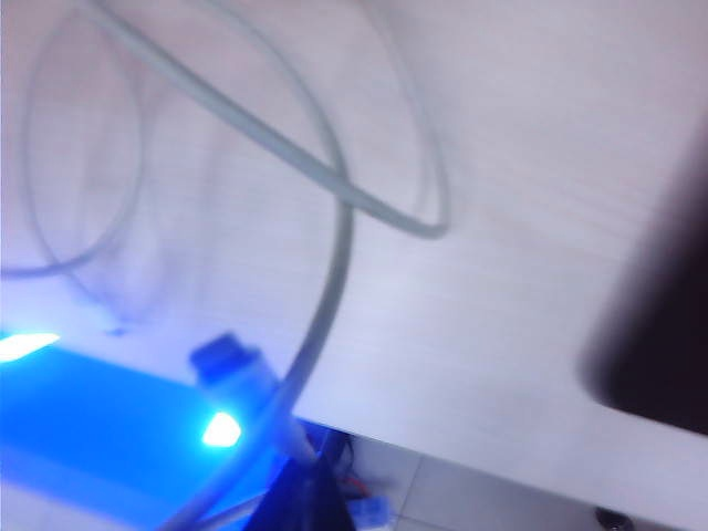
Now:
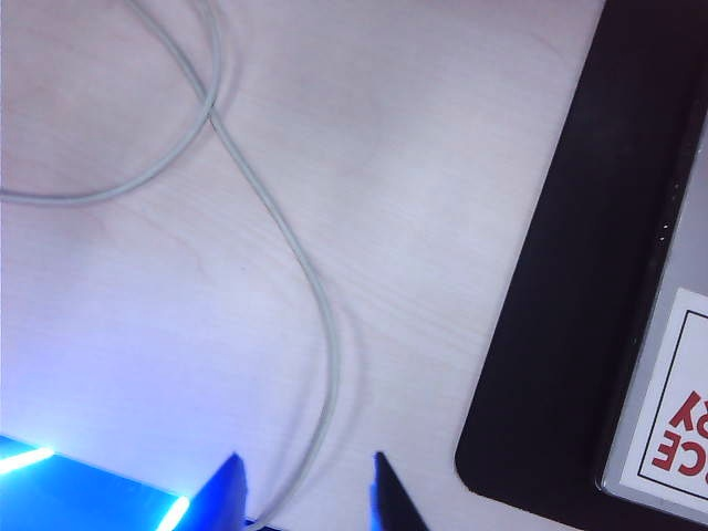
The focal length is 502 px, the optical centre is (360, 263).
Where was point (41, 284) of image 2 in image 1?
[91, 180]
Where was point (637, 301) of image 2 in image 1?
out of view
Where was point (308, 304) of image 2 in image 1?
[429, 193]
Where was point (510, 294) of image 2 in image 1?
out of view
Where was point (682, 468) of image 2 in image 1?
out of view
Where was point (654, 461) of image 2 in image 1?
out of view
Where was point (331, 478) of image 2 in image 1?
[465, 403]
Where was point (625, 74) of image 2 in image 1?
out of view
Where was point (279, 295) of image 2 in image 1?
[388, 182]
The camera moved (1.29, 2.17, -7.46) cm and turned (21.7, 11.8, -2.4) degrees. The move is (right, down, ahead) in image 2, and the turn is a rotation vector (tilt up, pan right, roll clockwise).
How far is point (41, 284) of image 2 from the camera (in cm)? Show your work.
Same point in image 1: (91, 180)
Lens distortion: small
Corrected for the turn = (91, 180) rotated by (-21.7, -11.8, 2.4) degrees = (-63, 360)
Disparity in x = -63 - 41 = -104 px
Pixels from centre = -63 - 360 = -423 px
Depth = (focal length * move right - pixels from centre * move ahead) / disparity = (502 * 1.29 - (-423) * (-7.46)) / (-104) = (647.58 - 3155.58) / (-104) = -2508 / (-104) = 24.1 cm
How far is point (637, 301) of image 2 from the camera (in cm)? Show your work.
Same point in image 1: out of view, so can't triangulate
Depth ≈ 23.9 cm
